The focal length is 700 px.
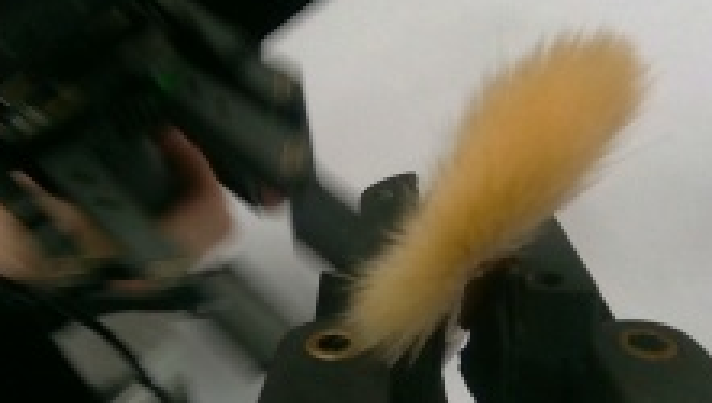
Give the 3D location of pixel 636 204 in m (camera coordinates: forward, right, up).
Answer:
(0.259, 0.105, -0.001)

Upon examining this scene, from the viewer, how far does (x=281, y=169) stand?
0.607 ft

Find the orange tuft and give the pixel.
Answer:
[504,182]

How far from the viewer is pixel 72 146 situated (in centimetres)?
18.6

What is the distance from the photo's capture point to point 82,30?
0.186m

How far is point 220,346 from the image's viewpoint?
33.8 cm

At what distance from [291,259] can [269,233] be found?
0.030 meters

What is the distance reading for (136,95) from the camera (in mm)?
194

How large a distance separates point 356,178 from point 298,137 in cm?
17.6

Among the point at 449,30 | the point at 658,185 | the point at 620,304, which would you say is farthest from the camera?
the point at 449,30

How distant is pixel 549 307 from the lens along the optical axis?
77 mm

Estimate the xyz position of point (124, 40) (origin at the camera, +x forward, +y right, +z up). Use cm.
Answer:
(19.5, -6.4, 4.4)

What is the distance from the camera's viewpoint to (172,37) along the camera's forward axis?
199mm

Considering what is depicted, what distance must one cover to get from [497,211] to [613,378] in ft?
0.067

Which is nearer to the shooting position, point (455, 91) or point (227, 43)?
point (227, 43)

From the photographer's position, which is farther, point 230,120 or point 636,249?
point 636,249

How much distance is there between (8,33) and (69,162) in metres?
0.034

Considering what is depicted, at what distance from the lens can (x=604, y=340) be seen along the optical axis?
0.073 metres
